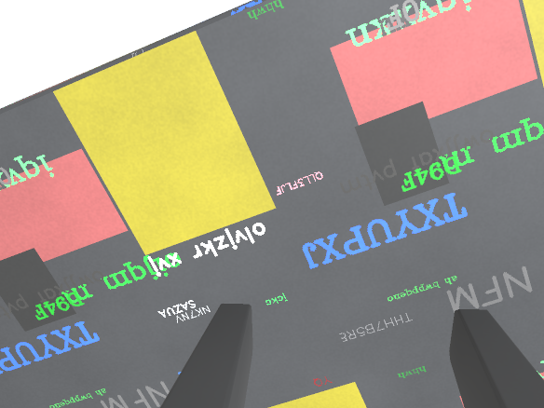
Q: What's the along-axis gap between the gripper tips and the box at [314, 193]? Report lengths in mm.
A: About 11 millimetres.
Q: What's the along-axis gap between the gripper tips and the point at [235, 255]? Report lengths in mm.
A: About 10 millimetres.
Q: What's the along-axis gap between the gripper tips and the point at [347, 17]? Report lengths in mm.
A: About 12 millimetres.
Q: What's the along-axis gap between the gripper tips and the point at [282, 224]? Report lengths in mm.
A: About 11 millimetres.
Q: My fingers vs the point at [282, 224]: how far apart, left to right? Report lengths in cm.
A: 2 centimetres to the left.
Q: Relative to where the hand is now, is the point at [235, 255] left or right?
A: Hmm, left.
